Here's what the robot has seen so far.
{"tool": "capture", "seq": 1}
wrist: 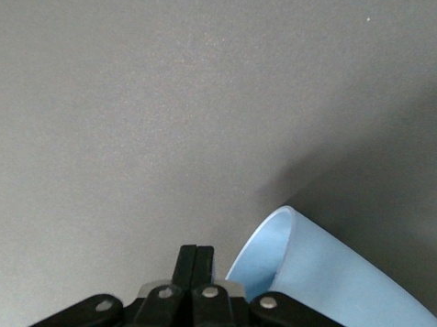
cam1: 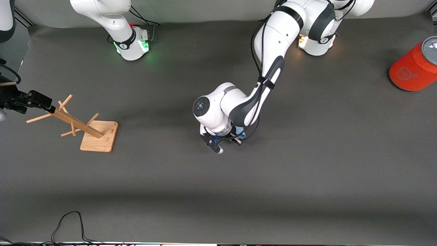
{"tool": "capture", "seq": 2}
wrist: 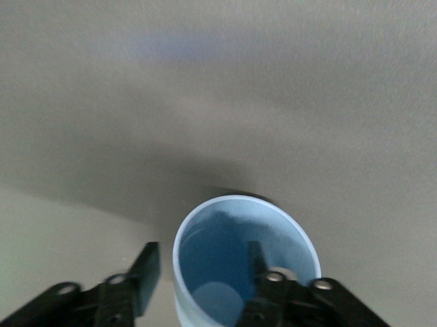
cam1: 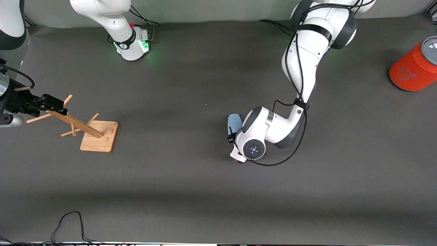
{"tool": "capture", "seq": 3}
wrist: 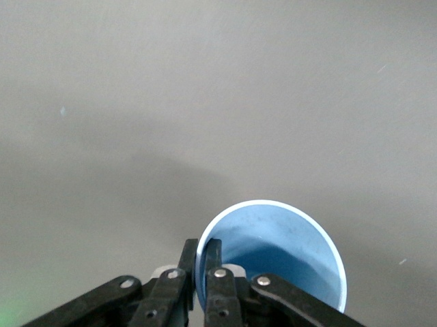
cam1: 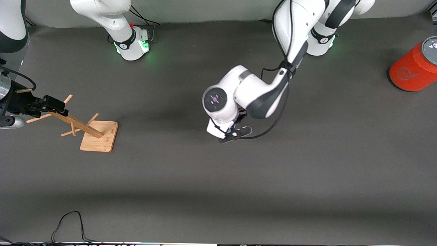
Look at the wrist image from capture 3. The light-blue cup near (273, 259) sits 187 mm from the camera.
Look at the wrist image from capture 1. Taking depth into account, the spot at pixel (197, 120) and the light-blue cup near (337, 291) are 109 mm apart.
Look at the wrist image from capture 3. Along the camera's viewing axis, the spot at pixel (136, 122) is 318 mm out.
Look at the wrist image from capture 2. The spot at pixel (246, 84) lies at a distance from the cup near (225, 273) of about 129 mm.
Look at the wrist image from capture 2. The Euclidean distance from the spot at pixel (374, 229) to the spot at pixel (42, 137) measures 228 mm.
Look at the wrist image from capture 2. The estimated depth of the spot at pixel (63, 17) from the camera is 122 mm.
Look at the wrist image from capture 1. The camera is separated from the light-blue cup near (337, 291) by 135 mm.
